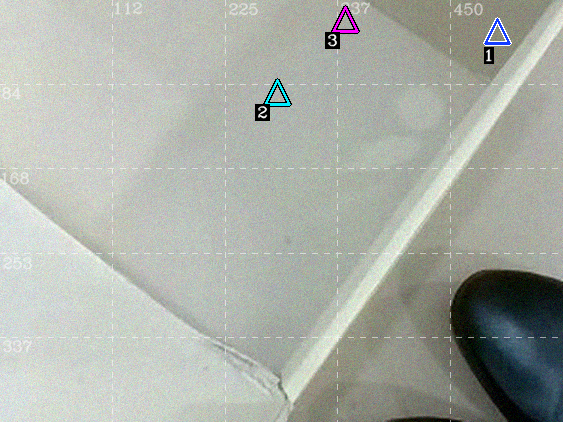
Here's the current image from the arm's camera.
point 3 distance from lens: 38.2 centimeters
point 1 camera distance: 32.7 centimeters
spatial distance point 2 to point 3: 6.0 centimeters
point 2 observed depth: 37.0 centimeters
